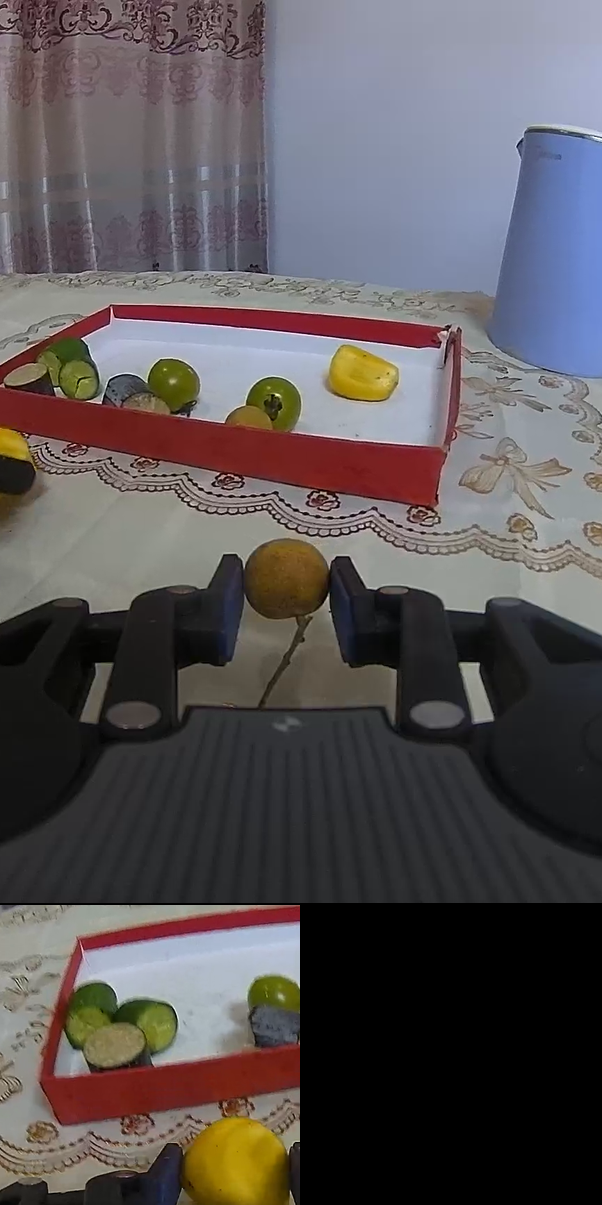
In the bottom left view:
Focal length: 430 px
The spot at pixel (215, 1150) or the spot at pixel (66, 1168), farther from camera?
the spot at pixel (66, 1168)
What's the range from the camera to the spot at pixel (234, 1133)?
roughly 138 mm
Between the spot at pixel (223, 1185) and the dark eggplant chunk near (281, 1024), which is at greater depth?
the dark eggplant chunk near (281, 1024)
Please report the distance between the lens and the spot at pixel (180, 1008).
roughly 297 mm
